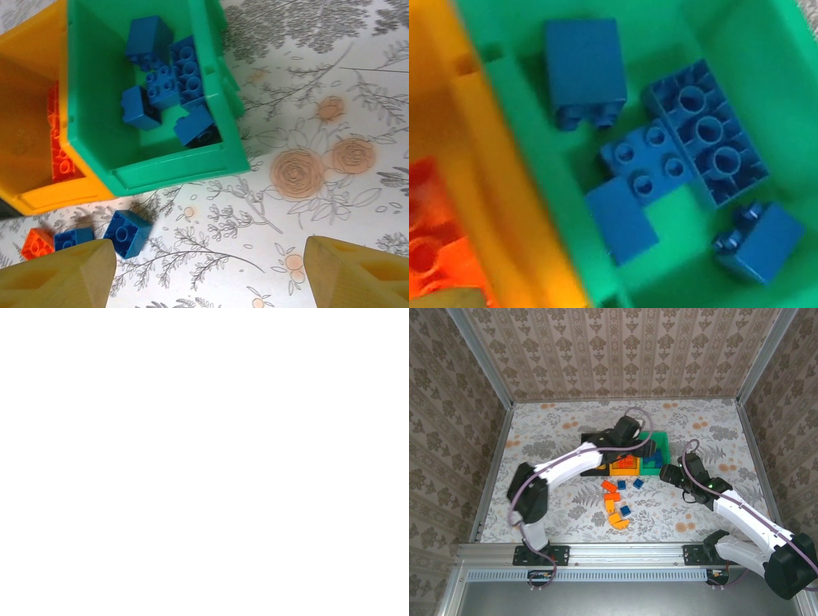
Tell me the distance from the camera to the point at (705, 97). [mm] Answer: 251 mm
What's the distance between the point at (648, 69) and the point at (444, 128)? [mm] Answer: 97 mm
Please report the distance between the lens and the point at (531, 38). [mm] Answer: 241 mm
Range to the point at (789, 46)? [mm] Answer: 209 mm
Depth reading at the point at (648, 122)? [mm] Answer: 246 mm
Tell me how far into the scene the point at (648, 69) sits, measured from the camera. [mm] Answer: 271 mm
